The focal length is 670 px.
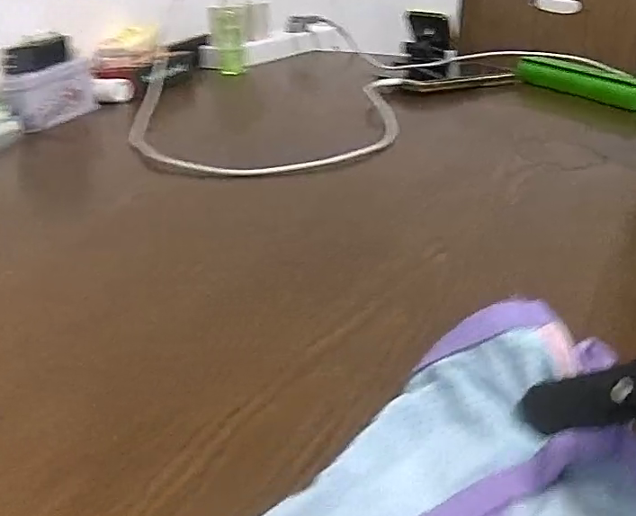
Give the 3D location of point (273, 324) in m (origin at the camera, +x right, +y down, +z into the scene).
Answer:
(-0.021, 0.030, 0.301)

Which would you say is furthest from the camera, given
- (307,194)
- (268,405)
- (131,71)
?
(131,71)

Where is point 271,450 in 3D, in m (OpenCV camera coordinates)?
(-0.017, 0.067, 0.226)

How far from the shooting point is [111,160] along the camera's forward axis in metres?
0.55

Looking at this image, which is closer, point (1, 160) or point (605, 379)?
point (605, 379)

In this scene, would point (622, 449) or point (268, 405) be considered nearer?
point (622, 449)

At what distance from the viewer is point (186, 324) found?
304mm

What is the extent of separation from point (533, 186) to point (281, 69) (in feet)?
1.58

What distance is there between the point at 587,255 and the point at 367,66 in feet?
1.81

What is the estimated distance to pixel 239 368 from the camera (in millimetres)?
272

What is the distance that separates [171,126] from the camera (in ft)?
2.05

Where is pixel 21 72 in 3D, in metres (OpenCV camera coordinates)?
(-0.338, -0.220, 0.682)

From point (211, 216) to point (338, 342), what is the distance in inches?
6.56

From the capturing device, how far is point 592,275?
33.0 centimetres

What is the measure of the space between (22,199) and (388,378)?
359 millimetres

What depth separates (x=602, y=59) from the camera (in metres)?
1.08

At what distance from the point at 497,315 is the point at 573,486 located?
7.0 cm

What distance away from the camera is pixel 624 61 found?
1.06 metres

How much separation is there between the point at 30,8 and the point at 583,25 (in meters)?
0.90

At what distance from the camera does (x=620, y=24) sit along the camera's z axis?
105.6 centimetres

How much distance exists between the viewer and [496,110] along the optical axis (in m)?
0.62

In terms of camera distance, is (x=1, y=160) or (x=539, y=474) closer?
(x=539, y=474)

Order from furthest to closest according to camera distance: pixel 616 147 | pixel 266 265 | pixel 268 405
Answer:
pixel 616 147 > pixel 266 265 > pixel 268 405
